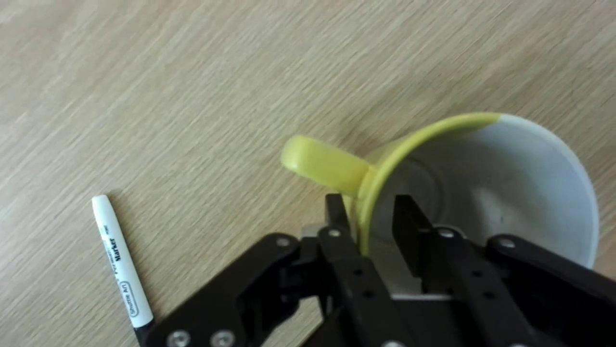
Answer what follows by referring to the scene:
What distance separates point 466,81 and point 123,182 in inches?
8.84

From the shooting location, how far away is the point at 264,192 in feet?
0.734

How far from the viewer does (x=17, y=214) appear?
21.0 centimetres

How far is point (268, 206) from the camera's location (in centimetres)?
22.5

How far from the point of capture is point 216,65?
0.212m

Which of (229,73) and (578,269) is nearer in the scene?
(578,269)

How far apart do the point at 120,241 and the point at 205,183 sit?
60mm

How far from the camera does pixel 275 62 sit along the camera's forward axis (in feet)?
0.708

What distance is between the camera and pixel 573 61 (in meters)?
0.234

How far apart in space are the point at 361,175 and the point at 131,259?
6.10 inches

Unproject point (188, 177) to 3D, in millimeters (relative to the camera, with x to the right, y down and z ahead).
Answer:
(-74, 1, 218)

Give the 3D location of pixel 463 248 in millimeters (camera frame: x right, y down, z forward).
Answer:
(51, 24, 116)

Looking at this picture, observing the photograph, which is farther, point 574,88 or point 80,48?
point 574,88

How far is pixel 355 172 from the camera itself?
0.525 feet

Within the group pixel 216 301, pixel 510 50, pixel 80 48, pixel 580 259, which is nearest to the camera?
pixel 216 301

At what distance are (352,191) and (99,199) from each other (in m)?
0.152

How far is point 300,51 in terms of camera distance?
0.710 ft

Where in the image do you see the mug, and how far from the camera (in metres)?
(524, 178), 0.172 metres
